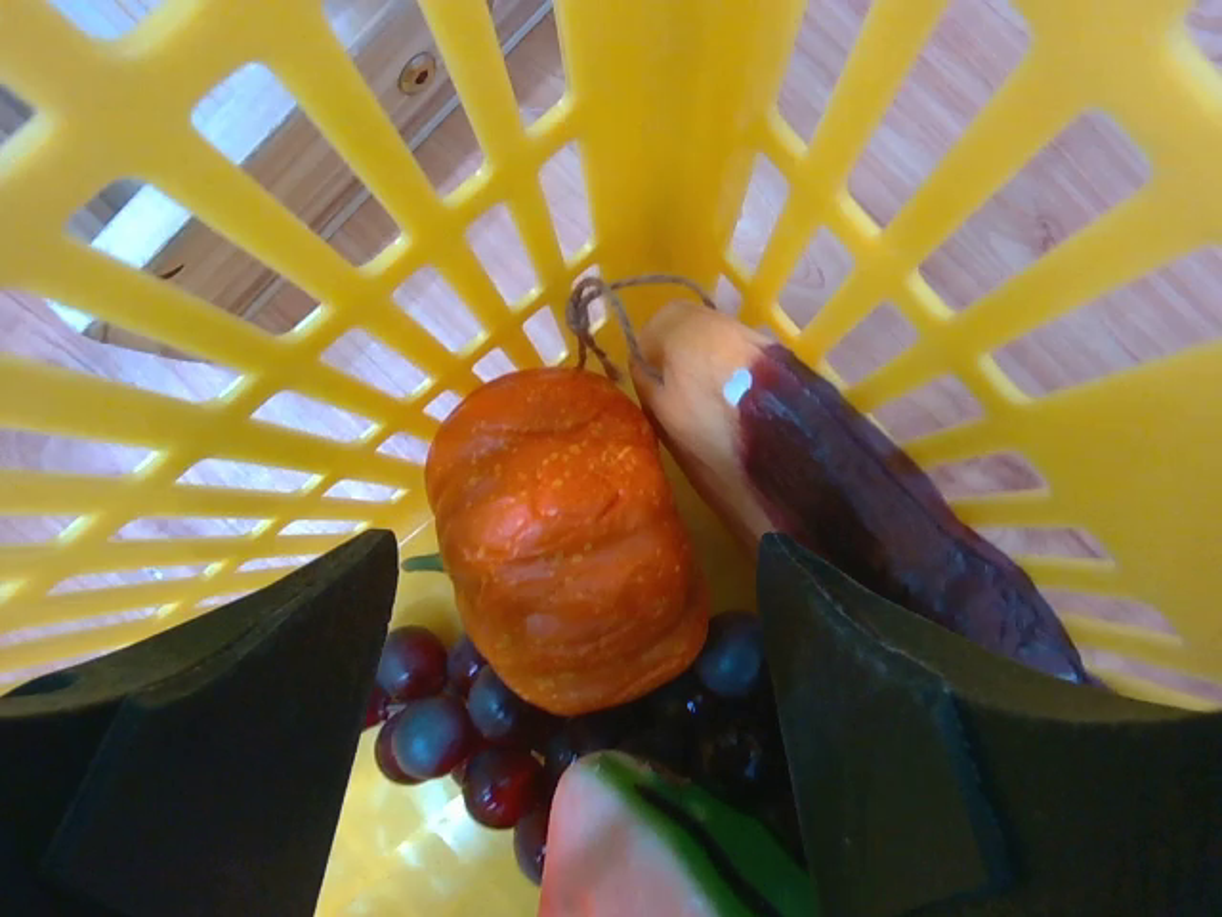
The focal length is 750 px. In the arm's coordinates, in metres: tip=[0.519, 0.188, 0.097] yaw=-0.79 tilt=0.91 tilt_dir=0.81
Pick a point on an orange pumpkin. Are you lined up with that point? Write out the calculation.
Orange pumpkin: at (560, 533)
Where the gripper would land if it went straight down: (573, 551)
Gap right in the image ≈ -0.001 m
Gap up in the image ≈ 0.004 m
Image right, in the arm's axes = (cos(yaw), sin(yaw)) = (cos(-0.79), sin(-0.79)) = (0.704, -0.710)
Image up, in the arm's axes = (-sin(yaw), cos(yaw)) = (0.710, 0.704)
Move = gap right × image right + gap up × image up = -0.001 × (0.704, -0.710) + 0.004 × (0.710, 0.704) = (0.002, 0.004) m
Target = tip + move = (0.519, 0.188) + (0.002, 0.004) = (0.521, 0.192) m
Distance to move = √(0.002² + 0.004²) = 0.004 m
Lined up (within 0.02 m)? 0.004 < 0.02, so yes
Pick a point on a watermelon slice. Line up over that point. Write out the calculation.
Watermelon slice: at (631, 853)
Where the gripper would land if it went straight down: (573, 551)
Gap right in the image ≈ 0.012 m
Gap up in the image ≈ -0.052 m
Image right, in the arm's axes = (cos(yaw), sin(yaw)) = (cos(-0.79), sin(-0.79)) = (0.704, -0.710)
Image up, in the arm's axes = (-sin(yaw), cos(yaw)) = (0.710, 0.704)
Move = gap right × image right + gap up × image up = 0.012 × (0.704, -0.710) + (-0.052) × (0.710, 0.704) = (-0.028, -0.045) m
Target = tip + move = (0.519, 0.188) + (-0.028, -0.045) = (0.491, 0.143) m
Distance to move = √((-0.028)² + (-0.045)²) = 0.053 m
Lined up before moving (within 0.02 m)? 0.053 ≥ 0.02, so no
